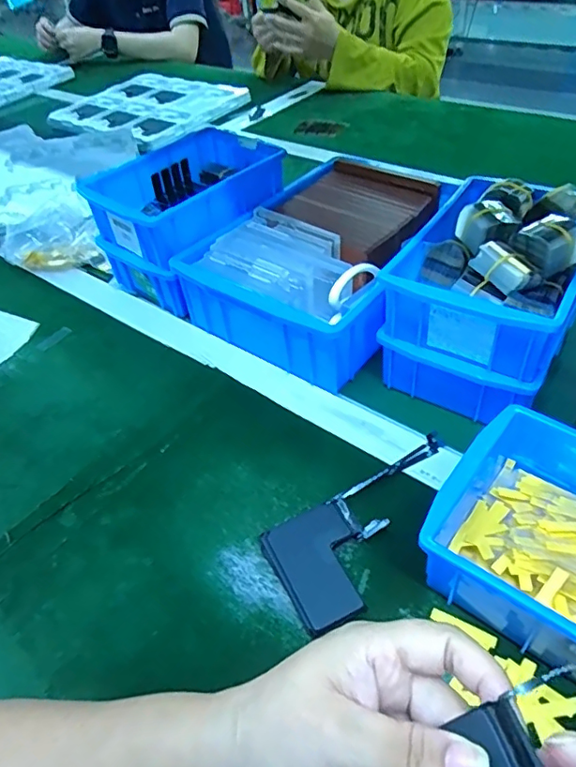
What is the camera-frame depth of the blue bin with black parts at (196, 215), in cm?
59.8
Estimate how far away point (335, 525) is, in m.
0.371
